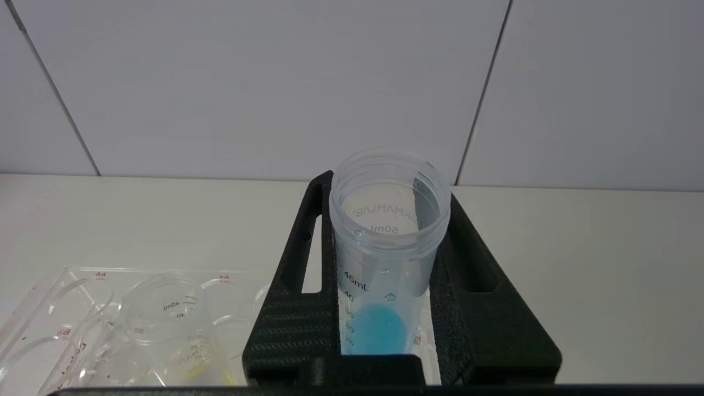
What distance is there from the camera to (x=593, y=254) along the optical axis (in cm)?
34.1

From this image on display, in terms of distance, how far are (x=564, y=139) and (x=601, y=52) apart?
3.49 inches

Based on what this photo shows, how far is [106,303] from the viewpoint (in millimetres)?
277

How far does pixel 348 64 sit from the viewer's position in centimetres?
31.4

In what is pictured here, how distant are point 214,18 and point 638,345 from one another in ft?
1.394

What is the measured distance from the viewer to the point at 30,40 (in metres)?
0.298

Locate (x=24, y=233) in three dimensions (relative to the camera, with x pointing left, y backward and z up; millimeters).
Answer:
(299, -324, -35)

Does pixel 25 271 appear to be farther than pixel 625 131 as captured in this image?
No

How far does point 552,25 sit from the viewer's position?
294 millimetres

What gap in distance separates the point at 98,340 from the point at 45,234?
0.141 meters

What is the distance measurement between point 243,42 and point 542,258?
1.095 ft

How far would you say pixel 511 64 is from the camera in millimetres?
316

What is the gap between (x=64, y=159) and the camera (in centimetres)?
37.9

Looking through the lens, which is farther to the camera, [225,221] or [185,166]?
[185,166]

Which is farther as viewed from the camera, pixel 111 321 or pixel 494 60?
pixel 494 60

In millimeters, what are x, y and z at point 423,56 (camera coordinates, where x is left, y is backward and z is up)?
(-66, -310, 122)

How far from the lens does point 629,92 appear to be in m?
0.333
